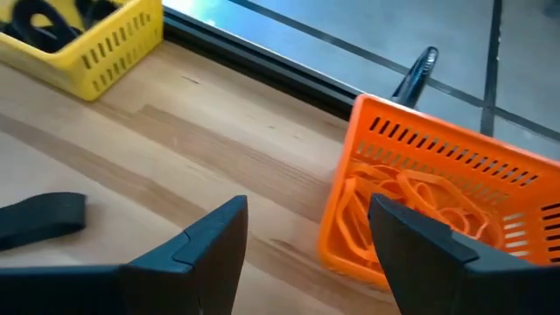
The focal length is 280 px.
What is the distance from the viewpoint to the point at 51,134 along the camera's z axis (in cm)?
20.2

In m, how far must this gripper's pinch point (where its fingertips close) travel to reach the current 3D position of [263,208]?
0.094

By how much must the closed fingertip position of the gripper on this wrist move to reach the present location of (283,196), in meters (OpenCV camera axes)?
(-0.013, 0.009, 0.096)

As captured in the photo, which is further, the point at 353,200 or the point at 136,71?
the point at 136,71

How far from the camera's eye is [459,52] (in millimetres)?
1837

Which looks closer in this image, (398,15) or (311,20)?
(311,20)

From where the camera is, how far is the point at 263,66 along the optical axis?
0.798ft

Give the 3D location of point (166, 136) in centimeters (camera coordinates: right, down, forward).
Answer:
(-9.0, -1.6, 21.5)

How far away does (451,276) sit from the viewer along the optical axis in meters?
0.061

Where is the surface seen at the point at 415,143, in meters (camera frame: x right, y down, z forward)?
(0.091, -0.011, 0.200)

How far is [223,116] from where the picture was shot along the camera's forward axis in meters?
0.232

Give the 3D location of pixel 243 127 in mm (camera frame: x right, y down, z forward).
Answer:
(-34, -25, 230)

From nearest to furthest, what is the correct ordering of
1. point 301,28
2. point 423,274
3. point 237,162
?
1. point 423,274
2. point 237,162
3. point 301,28

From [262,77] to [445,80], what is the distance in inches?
69.11

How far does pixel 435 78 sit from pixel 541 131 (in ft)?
2.095

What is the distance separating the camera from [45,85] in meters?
0.221

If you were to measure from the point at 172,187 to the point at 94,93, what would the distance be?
0.321 feet

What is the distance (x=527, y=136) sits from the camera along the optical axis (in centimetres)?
153.3

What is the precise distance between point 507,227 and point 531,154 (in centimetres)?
5.7

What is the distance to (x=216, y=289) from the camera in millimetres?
70

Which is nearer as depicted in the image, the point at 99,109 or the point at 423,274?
the point at 423,274

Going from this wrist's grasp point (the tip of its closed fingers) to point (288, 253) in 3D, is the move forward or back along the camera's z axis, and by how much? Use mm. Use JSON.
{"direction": "forward", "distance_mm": 76}

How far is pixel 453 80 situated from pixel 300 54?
0.987 m

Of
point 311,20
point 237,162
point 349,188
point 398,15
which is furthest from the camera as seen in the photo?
point 398,15

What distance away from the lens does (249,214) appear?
194 mm

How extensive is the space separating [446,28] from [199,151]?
7.505ft

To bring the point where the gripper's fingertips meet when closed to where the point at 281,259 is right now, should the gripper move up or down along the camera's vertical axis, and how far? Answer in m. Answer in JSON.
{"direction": "down", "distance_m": 0.046}
